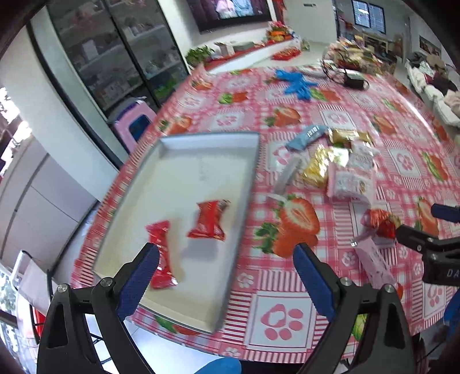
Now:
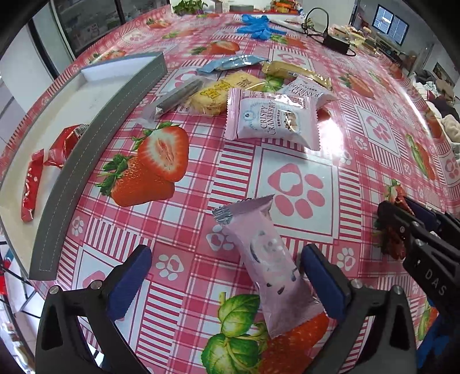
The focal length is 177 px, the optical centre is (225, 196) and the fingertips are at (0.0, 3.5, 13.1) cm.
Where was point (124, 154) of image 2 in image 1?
[270, 221]
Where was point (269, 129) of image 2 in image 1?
[352, 193]
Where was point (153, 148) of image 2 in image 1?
[291, 215]
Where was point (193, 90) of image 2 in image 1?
[299, 167]
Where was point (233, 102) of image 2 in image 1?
[331, 177]
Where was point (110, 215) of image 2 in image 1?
[278, 265]
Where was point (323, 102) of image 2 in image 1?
[372, 159]
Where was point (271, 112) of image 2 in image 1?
[352, 182]
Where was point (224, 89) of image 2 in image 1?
[320, 164]
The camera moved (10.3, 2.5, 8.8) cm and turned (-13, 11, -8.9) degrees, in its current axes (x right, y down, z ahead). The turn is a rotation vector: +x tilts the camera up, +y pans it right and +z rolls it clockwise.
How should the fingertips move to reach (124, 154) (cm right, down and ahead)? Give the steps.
In image 1: (270, 221)
Lens distortion: too large to triangulate
Depth ~ 13.8 cm
Right of the camera ~ -9.1 cm
Down from the camera ~ -3.8 cm
Offset = (right, down, depth) - fingertips = (-9.1, -3.8, 13.8) - (0.0, 3.5, 13.1) = (-9.1, -7.3, 0.7) cm
Between the fingers? no
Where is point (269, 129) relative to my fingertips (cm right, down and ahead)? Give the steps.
In image 1: (352, 193)
Lens distortion: too large to triangulate
Depth ~ 12.3 cm
Right of the camera ~ 3.3 cm
Down from the camera ~ -5.0 cm
Offset = (right, down, depth) - fingertips = (3.3, -5.0, 12.3) - (0.0, 3.5, 13.1) = (3.3, -8.5, -0.8) cm
Between the fingers? no
